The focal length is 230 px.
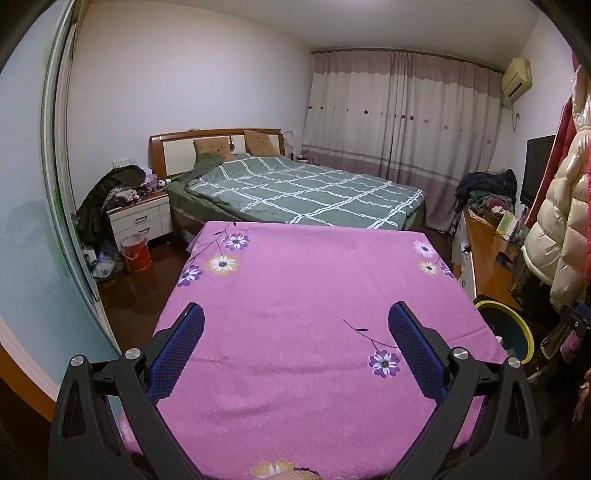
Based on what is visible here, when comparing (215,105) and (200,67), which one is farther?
(215,105)

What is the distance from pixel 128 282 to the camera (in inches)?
55.56

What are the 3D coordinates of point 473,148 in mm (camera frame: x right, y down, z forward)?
(2381, -1256, 2100)

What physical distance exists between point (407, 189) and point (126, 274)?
106.75 inches

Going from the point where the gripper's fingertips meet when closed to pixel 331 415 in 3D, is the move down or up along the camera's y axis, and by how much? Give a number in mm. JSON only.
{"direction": "down", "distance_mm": 164}

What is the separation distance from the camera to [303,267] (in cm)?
47.4

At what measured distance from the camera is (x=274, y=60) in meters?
2.45

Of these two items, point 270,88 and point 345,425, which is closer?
point 345,425

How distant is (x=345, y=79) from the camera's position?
275.1 centimetres

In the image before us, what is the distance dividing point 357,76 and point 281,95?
1.20 meters

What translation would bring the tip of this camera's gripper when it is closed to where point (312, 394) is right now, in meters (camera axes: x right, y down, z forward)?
(0.024, 0.149, 0.100)

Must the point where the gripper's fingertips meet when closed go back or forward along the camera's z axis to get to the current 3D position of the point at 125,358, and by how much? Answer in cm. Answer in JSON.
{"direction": "back", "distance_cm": 7.3}

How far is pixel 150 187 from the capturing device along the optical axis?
1711mm

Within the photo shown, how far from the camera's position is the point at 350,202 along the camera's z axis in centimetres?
148.6

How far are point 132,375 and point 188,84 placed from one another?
2.66m

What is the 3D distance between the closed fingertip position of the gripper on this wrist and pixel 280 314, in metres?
0.24

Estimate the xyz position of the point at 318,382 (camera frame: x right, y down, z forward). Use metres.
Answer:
(0.032, 0.176, 0.247)

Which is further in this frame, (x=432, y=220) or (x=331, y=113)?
(x=331, y=113)

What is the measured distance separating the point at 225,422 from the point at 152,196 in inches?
77.85

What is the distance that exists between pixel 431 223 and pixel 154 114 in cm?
357.6

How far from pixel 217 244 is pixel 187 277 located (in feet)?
0.43

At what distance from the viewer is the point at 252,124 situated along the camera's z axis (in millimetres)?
2671

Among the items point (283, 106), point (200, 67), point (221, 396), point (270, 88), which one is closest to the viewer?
point (221, 396)

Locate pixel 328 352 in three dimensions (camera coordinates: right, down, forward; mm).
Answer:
(50, 153, 291)

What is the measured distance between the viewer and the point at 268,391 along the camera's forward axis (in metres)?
0.23

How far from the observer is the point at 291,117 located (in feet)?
10.35

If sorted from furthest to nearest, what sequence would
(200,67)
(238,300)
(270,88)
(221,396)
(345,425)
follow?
1. (270,88)
2. (200,67)
3. (238,300)
4. (221,396)
5. (345,425)
